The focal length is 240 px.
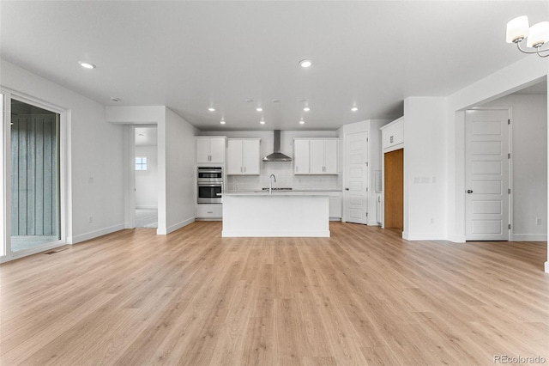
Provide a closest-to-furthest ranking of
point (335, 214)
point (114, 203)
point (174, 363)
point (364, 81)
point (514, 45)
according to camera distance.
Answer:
1. point (174, 363)
2. point (514, 45)
3. point (364, 81)
4. point (114, 203)
5. point (335, 214)

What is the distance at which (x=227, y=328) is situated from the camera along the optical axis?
1744mm

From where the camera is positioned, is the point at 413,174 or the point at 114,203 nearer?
the point at 413,174

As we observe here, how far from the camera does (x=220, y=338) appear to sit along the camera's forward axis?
164cm

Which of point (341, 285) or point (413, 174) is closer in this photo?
point (341, 285)

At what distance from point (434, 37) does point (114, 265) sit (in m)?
4.60

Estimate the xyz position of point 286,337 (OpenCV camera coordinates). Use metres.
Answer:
(0.08, 1.04, 1.64)

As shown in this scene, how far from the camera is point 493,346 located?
1.55 meters

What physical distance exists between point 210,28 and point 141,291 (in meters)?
2.67

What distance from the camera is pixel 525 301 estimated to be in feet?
6.99

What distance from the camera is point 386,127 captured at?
565 cm

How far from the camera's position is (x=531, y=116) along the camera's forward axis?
4.44m

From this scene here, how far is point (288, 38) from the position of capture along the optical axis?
2.58 meters

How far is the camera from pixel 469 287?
2447mm

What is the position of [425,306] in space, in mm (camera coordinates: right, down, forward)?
(1285, 1045, 2064)

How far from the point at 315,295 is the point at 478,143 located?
435 cm

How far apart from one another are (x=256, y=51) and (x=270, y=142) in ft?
15.7

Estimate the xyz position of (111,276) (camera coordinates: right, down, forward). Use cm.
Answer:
(-185, 106, 278)

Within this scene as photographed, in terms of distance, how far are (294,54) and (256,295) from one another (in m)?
2.71

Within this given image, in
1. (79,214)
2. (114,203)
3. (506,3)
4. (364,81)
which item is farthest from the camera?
(114,203)

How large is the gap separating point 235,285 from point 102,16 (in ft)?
9.41

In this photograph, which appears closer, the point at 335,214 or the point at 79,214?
the point at 79,214

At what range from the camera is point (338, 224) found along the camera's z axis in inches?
253
